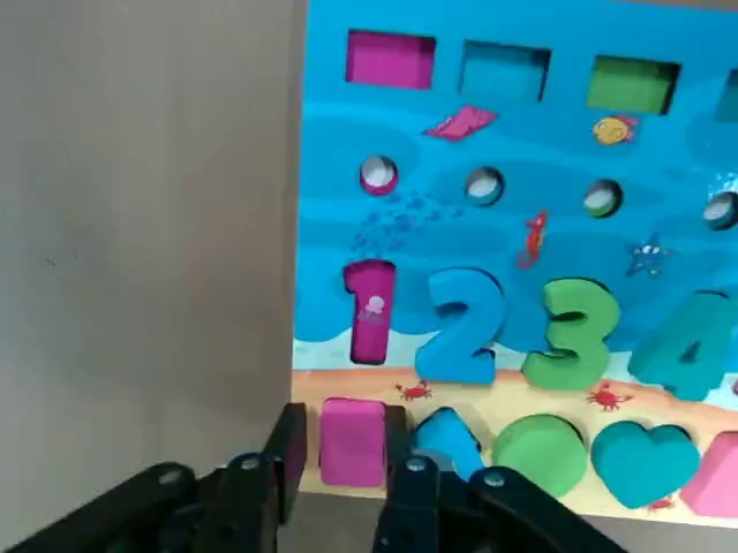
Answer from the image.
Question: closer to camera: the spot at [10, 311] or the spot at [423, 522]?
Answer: spot at [423, 522]

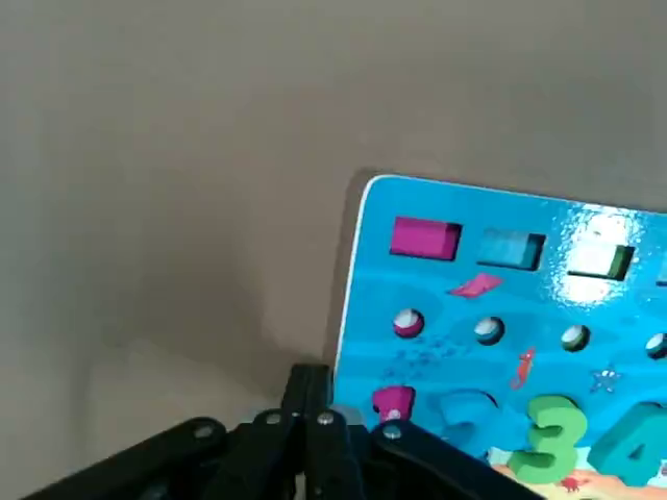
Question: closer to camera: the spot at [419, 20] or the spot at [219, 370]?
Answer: spot at [419, 20]

